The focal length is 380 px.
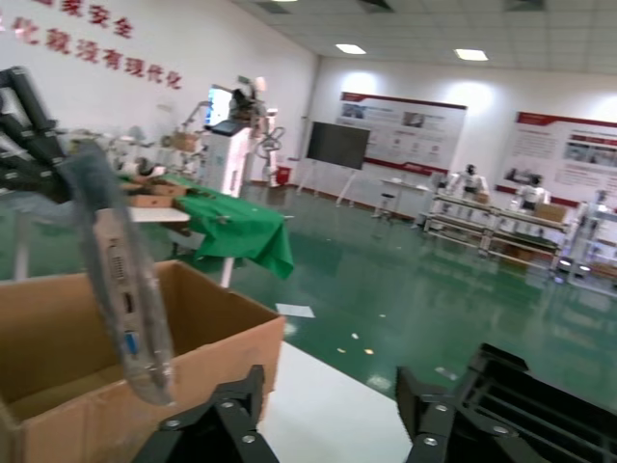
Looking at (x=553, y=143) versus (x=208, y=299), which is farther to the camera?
(x=553, y=143)

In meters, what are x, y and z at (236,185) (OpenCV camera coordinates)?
(-0.670, -0.437, 3.432)

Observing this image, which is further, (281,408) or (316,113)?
(316,113)

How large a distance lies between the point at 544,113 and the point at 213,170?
17.592 ft

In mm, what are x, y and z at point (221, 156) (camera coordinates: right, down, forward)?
(-766, -662, 3241)

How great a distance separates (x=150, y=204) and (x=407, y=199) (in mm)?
5835

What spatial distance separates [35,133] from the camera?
29.4cm

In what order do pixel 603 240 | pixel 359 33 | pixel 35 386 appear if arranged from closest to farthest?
1. pixel 35 386
2. pixel 603 240
3. pixel 359 33

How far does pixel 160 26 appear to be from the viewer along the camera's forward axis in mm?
6385

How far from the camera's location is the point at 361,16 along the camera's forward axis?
20.387 ft

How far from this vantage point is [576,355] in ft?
9.634

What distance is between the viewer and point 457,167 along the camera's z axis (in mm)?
6443

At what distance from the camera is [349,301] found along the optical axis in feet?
9.980

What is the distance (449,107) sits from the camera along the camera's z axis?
255.27 inches

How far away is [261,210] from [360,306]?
1.269m

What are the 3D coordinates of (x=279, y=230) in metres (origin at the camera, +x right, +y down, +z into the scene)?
(-0.177, -0.022, 2.140)

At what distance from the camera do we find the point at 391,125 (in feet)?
22.977

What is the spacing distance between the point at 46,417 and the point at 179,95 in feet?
24.843

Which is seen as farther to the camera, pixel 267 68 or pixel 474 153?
pixel 267 68

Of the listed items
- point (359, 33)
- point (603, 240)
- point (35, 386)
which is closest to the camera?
point (35, 386)

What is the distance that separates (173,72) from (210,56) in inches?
33.88

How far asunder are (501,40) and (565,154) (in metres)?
1.978

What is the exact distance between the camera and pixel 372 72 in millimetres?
7369
